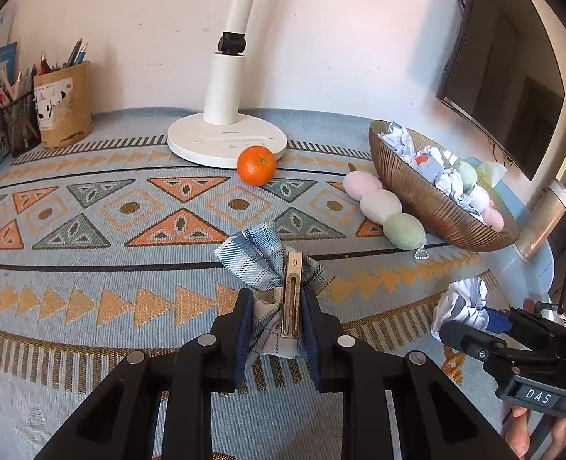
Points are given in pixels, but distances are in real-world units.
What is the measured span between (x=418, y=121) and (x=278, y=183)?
438 mm

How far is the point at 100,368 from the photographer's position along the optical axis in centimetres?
8.7

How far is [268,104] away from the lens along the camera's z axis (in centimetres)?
36.9

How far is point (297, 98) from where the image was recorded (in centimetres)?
37.3

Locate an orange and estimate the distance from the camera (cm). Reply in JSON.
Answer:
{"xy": [257, 165], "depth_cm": 21.6}

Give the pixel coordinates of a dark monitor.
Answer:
[509, 85]

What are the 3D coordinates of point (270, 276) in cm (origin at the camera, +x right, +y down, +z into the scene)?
(-0.6, 2.5, 12.4)

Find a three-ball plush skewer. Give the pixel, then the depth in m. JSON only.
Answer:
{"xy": [380, 207], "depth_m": 0.220}

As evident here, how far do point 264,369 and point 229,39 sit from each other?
1.104 ft

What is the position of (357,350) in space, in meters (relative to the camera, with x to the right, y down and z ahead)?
(0.027, 0.042, 0.073)

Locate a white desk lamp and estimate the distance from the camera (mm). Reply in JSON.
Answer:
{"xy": [226, 139], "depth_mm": 265}

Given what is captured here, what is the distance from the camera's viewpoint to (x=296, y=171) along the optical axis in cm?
27.9

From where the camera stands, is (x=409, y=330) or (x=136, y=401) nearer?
(x=136, y=401)

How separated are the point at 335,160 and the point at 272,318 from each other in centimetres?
27.5

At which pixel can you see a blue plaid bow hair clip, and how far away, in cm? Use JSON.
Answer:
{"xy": [274, 282], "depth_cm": 12.4}

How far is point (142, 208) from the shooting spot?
7.08 inches

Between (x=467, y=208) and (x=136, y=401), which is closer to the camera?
(x=136, y=401)

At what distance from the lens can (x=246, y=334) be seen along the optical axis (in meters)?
0.09

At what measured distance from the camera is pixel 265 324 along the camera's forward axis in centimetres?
11.1

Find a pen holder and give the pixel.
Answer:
(62, 104)

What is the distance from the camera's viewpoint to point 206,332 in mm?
125

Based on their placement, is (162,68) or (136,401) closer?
(136,401)

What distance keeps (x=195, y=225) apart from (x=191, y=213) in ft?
0.05
